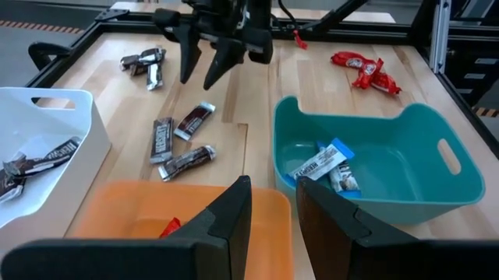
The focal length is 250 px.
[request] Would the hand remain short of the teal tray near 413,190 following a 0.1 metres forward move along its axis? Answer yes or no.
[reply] Yes.
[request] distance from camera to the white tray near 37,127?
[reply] 0.352 metres.
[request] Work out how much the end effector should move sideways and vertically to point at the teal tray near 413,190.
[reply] Right by 0.193 metres; down by 0.109 metres.
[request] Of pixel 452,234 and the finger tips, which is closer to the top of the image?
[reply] The finger tips.
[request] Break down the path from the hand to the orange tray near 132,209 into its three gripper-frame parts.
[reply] Left by 0.141 metres; down by 0.108 metres; forward by 0.137 metres.
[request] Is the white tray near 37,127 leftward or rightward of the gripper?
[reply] Left.
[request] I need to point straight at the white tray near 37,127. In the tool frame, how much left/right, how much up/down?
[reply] Left by 0.314 metres; down by 0.046 metres.
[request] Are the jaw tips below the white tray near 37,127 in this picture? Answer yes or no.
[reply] Yes.
